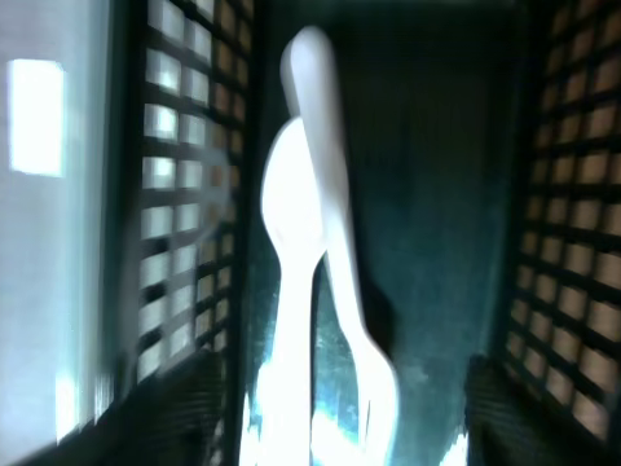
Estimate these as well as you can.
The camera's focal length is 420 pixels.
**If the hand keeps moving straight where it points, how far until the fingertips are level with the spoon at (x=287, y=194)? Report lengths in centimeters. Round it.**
8

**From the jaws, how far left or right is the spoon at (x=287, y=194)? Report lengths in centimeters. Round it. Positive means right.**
-2

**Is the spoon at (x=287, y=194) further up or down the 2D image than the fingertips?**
up

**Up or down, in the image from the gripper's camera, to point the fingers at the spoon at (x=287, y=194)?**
up

